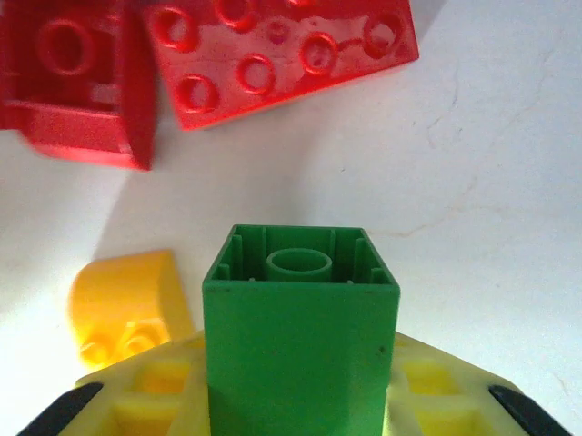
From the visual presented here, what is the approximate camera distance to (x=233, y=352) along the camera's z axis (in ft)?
0.202

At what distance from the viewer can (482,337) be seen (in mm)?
125

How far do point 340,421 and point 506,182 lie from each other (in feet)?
0.291

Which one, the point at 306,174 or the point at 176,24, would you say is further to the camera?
the point at 306,174

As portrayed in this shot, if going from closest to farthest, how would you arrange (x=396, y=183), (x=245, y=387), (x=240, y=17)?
(x=245, y=387), (x=240, y=17), (x=396, y=183)

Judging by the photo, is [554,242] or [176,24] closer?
[176,24]

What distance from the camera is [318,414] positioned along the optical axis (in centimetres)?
6.6

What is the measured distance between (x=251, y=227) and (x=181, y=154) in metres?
0.042

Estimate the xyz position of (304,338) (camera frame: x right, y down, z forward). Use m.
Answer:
(0.003, 0.021, 0.061)

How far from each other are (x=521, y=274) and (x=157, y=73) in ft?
0.434

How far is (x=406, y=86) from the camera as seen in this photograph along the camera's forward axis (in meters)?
0.106

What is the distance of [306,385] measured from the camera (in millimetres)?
64

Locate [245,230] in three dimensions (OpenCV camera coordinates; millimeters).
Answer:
(-11, 3, 92)

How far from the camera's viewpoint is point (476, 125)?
0.107m

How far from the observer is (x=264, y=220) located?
120mm

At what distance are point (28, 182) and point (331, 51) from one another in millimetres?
111

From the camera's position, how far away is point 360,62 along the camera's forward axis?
87 millimetres

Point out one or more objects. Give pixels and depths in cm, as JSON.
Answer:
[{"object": "green brick", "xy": [300, 310], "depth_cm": 6.0}]
